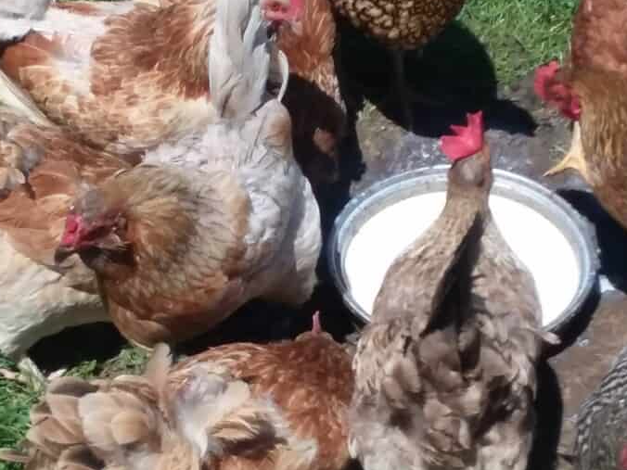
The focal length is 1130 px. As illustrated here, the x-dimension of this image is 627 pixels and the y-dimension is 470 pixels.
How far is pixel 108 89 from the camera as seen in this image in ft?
12.0

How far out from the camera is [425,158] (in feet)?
14.1

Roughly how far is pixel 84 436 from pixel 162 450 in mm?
192

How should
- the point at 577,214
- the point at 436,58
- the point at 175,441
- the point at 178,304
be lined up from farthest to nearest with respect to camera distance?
the point at 436,58
the point at 577,214
the point at 178,304
the point at 175,441

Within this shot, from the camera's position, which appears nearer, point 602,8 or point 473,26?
point 602,8

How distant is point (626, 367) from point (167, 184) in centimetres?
139

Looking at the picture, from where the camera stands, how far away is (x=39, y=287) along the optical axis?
340cm

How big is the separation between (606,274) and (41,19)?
2114 mm

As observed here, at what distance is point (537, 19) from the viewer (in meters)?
4.72

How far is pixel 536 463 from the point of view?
11.2 ft

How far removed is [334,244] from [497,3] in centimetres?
156

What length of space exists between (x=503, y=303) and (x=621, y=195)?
2.26 ft

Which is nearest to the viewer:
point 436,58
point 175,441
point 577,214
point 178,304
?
point 175,441

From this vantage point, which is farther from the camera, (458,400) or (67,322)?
(67,322)

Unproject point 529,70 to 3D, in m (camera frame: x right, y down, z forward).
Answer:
(0.87, -0.67, 4.56)

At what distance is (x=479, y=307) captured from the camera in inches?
118

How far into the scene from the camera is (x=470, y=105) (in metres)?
4.46

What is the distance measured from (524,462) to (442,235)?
704mm

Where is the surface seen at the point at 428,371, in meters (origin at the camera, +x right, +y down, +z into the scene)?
(0.28, 0.33, 2.70)

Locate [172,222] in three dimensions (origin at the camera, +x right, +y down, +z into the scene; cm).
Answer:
(-40, -4, 326)

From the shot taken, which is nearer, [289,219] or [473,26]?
[289,219]

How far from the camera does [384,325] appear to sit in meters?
3.08

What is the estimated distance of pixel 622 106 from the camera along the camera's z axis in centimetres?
357
